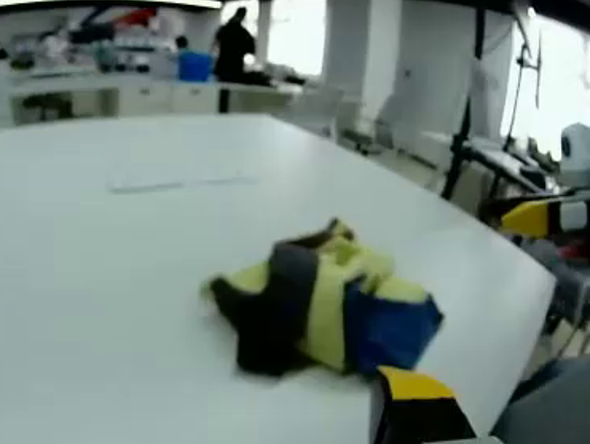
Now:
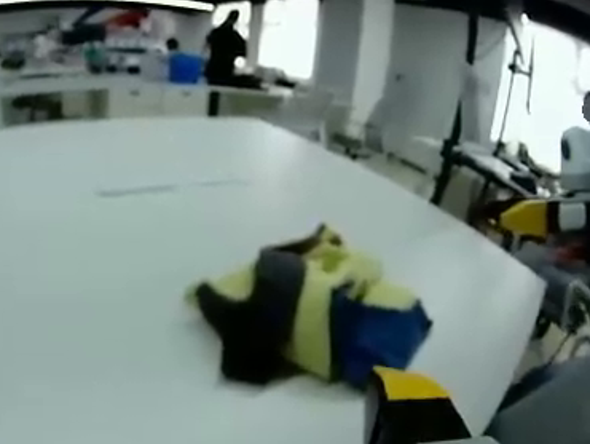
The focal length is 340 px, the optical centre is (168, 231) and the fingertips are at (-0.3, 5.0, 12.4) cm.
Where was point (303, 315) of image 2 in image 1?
[317, 308]
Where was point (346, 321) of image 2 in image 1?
[359, 315]
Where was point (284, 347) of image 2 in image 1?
[298, 340]
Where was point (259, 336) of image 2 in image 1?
[273, 329]
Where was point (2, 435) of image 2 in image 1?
[1, 433]
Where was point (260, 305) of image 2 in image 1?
[275, 299]
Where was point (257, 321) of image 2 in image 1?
[272, 314]
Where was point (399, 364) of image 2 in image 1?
[408, 361]
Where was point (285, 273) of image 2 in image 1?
[298, 267]
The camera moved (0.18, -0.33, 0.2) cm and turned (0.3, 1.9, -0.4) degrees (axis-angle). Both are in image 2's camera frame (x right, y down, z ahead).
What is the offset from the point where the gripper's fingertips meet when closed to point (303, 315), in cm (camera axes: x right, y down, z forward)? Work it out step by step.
Match in image 1: (317, 308)
Lens distortion: too large to triangulate
Estimated depth ≈ 25.3 cm
Right of the camera ≈ 10.9 cm
Down from the camera ≈ 6.8 cm
From the fingertips = (right, down, depth) - fingertips = (10.9, 6.8, 25.3) - (-0.3, 5.0, 12.4) = (11.2, 1.8, 12.9) cm
Would closing now pinch that exact spot? no
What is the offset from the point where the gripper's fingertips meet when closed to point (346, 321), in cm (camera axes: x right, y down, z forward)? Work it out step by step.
Match in image 1: (359, 315)
Lens distortion: too large to triangulate
Estimated depth ≈ 24.9 cm
Right of the camera ≈ 14.9 cm
Down from the camera ≈ 7.6 cm
From the fingertips = (right, down, depth) - fingertips = (14.9, 7.6, 24.9) - (-0.3, 5.0, 12.4) = (15.2, 2.6, 12.5) cm
Would closing now pinch that exact spot? no
